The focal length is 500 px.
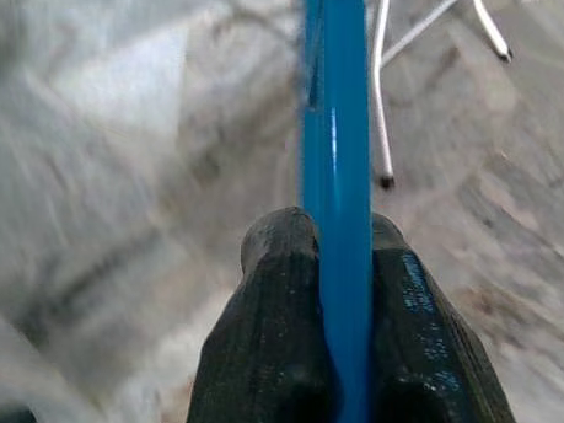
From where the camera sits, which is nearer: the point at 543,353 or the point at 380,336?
the point at 380,336

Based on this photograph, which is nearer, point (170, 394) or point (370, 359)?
point (370, 359)

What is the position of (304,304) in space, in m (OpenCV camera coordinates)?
(0.003, 0.012, 0.064)

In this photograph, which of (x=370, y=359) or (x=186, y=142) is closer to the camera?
(x=370, y=359)

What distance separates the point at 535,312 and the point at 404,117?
0.49 m

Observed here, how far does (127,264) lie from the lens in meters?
0.80

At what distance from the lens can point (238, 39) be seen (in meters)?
1.01

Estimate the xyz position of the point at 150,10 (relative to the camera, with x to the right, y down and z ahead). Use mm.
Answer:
(-255, -388, 971)

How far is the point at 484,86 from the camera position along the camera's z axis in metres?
1.20

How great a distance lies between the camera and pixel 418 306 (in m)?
0.06

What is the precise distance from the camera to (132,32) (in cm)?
94.4

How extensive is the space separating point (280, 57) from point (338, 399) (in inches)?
40.56

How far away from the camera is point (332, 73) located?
7.2 cm

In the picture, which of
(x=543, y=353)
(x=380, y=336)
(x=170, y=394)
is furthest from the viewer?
(x=543, y=353)

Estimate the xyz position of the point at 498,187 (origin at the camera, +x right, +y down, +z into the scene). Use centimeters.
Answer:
(48.0, -5.3, 110.5)

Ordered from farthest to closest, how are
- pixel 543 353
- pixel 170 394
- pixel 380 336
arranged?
1. pixel 543 353
2. pixel 170 394
3. pixel 380 336

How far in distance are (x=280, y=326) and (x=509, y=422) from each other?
0.03 metres

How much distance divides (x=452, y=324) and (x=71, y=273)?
79.4cm

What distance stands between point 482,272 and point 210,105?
0.64 metres

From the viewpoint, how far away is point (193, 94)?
0.94 m

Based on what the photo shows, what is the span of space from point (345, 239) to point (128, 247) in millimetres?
794

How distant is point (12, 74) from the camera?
0.86 m

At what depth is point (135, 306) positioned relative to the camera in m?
0.79
